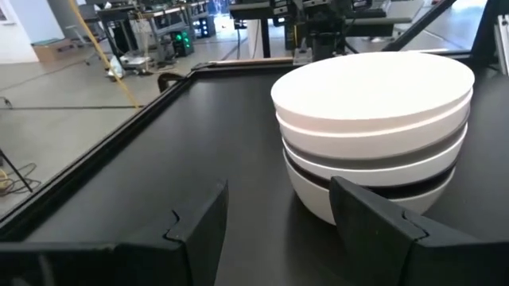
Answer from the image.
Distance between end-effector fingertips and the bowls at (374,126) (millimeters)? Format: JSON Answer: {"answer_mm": 96}
